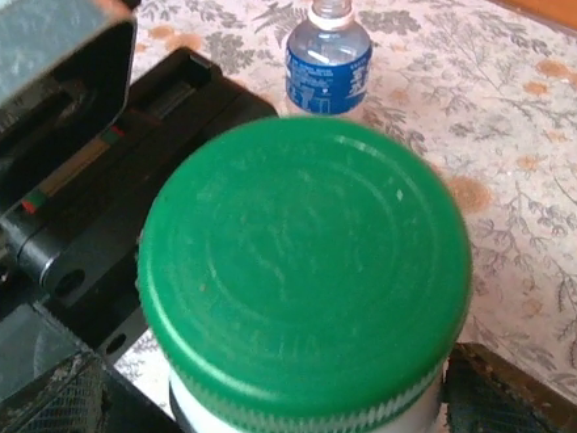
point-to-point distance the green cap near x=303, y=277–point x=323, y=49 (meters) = 0.327
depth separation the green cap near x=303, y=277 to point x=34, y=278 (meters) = 0.054
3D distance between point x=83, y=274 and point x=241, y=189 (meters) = 0.073
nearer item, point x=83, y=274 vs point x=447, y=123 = point x=83, y=274
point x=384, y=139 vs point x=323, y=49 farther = point x=323, y=49
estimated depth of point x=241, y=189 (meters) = 0.060
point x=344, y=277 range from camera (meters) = 0.055
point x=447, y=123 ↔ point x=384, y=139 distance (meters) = 0.445
